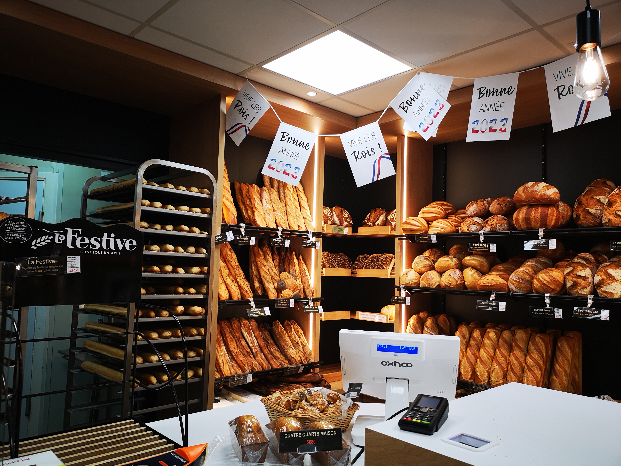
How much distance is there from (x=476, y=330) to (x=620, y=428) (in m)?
2.66

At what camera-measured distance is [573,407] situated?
1.17 meters

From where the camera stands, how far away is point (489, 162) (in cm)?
400

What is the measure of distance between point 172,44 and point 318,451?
2515 mm

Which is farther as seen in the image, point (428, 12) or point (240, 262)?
point (240, 262)

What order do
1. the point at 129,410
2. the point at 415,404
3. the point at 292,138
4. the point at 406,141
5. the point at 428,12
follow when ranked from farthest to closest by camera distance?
1. the point at 406,141
2. the point at 292,138
3. the point at 129,410
4. the point at 428,12
5. the point at 415,404

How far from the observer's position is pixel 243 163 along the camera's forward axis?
13.6 ft

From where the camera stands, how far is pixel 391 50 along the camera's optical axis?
9.35ft

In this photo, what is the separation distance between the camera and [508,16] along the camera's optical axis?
2422mm

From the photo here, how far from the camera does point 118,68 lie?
9.73ft

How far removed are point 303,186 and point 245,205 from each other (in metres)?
0.71

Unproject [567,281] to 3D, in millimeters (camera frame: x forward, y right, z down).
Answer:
(2955, 1660, 311)

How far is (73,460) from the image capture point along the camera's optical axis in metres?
1.15

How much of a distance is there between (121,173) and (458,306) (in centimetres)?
298

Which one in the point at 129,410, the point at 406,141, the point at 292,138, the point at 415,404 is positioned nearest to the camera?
the point at 415,404

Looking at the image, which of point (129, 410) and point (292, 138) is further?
point (292, 138)

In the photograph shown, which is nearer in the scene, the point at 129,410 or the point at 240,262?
the point at 129,410

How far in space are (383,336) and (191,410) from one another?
1971 mm

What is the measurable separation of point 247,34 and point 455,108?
1.68 m

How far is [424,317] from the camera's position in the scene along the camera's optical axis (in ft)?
13.1

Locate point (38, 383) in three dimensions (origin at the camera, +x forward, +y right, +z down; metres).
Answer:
(3.71, -2.21, 1.22)

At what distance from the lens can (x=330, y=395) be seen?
1.70 metres

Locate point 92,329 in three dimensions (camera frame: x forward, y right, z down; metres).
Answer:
(3.02, -1.44, 0.64)
